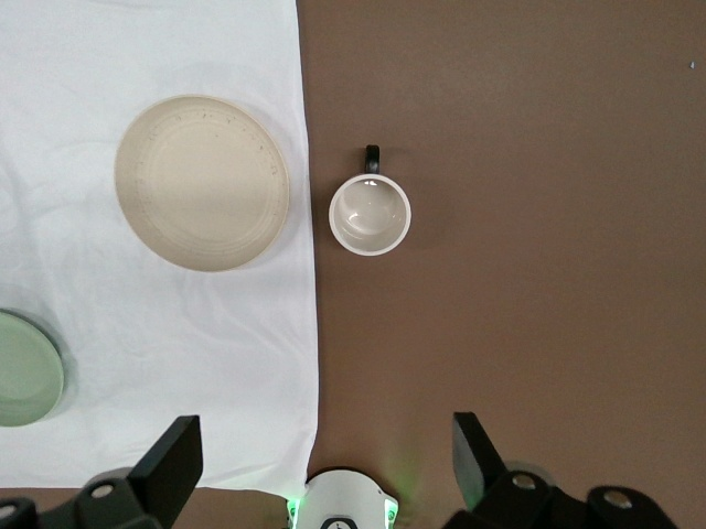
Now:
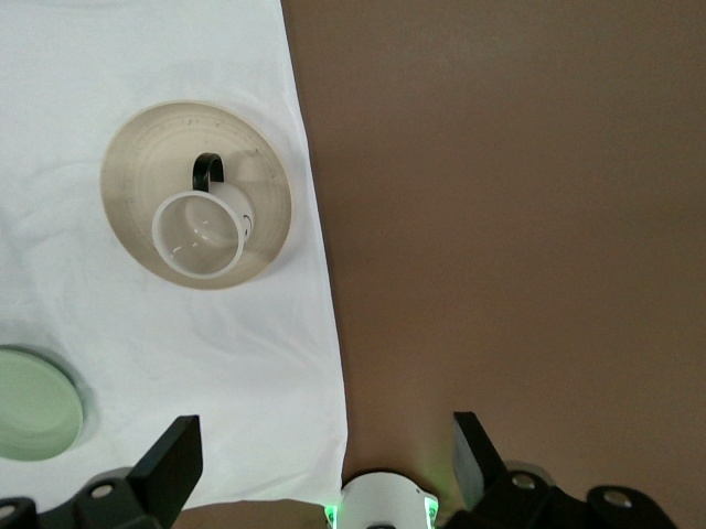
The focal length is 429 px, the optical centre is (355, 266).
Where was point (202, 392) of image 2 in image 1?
[182, 373]
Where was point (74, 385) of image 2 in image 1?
[60, 354]
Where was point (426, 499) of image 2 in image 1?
[386, 501]
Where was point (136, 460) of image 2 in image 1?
[108, 435]
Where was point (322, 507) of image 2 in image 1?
[285, 500]
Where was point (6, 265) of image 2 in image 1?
[13, 230]
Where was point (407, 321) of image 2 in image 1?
[384, 321]
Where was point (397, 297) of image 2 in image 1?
[376, 297]
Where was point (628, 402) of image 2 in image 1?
[584, 421]
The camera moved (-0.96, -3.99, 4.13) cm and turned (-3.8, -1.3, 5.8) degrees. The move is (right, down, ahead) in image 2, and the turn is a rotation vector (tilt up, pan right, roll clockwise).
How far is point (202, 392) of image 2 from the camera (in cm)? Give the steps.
Match in image 1: (182, 373)
Lens distortion: small
Corrected for the turn = (182, 373) rotated by (3.8, 1.3, -5.8) degrees = (206, 358)
Parallax in y = 358 - 392 = -34 px
Pixels from centre = 358 - 266 = 92 px
Depth = (focal length × move down - pixels from centre × move ahead) / parallax = (429 × (-3.99) - 92 × 4.13) / (-34) = (-1711.71 - 379.96) / (-34) = -2091.67 / (-34) = 61.5 cm
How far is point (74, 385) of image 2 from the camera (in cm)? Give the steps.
Match in image 1: (60, 354)
Lens distortion: small
Corrected for the turn = (60, 354) rotated by (3.8, 1.3, -5.8) degrees = (87, 352)
Parallax in y = 352 - 385 = -33 px
Pixels from centre = 352 - 266 = 86 px
Depth = (focal length × move down - pixels from centre × move ahead) / parallax = (429 × (-3.99) - 86 × 4.13) / (-33) = (-1711.71 - 355.18) / (-33) = -2066.89 / (-33) = 62.6 cm
